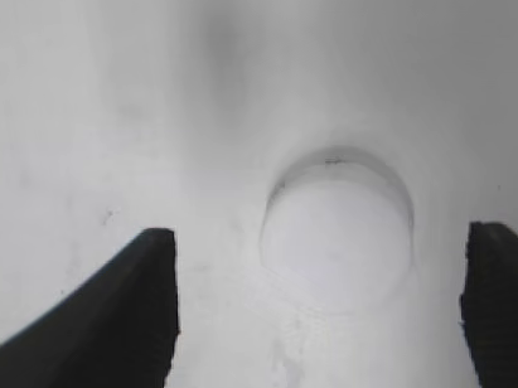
the cap sideways distance from gripper: right 0.4cm
forward gap from the gripper tips along the gripper's pointing direction to the cap: 3.3cm
